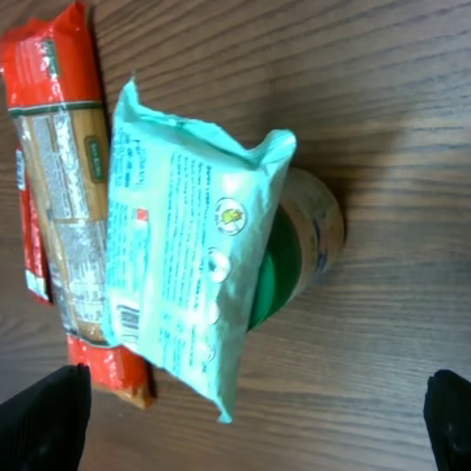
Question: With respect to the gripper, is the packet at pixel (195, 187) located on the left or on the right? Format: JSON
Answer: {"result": "left"}

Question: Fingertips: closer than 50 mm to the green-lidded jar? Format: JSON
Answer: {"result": false}

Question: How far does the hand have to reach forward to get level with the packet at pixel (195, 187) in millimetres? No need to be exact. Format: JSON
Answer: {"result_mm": 66}

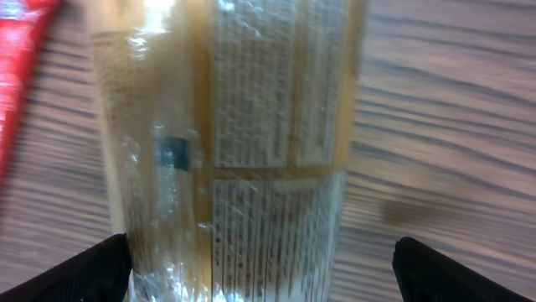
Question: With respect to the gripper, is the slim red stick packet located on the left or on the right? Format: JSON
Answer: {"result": "left"}

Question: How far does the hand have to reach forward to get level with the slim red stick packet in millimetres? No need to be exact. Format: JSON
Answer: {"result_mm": 31}

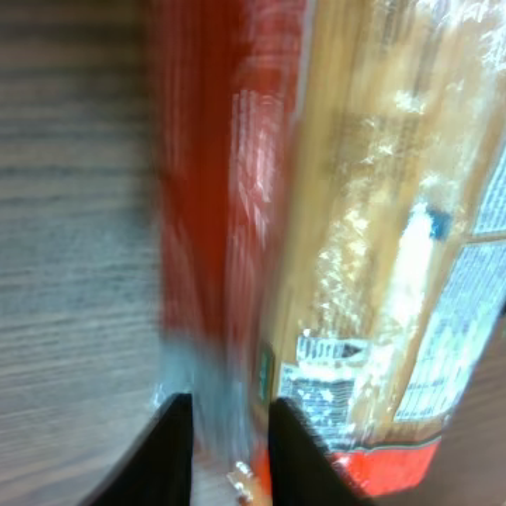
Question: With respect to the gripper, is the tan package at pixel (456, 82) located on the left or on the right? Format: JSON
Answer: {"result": "right"}

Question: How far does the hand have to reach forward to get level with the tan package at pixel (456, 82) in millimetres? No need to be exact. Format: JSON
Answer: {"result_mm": 31}

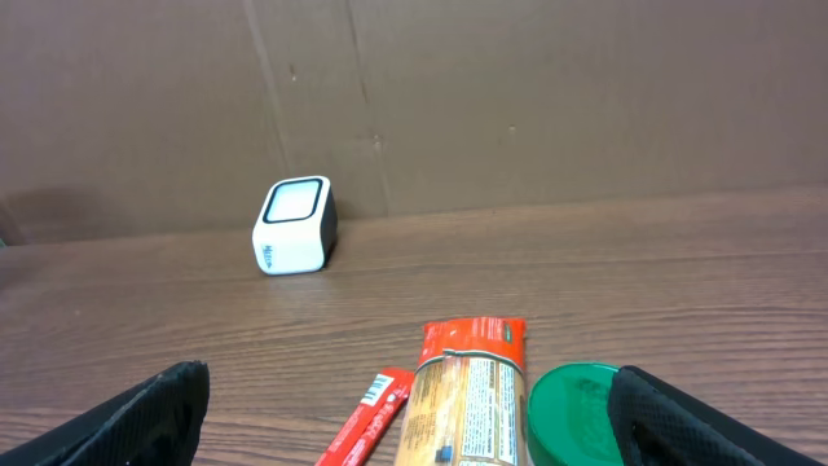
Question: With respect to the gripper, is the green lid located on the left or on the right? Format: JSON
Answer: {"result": "right"}

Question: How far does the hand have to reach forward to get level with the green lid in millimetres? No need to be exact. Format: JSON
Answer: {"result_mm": 62}

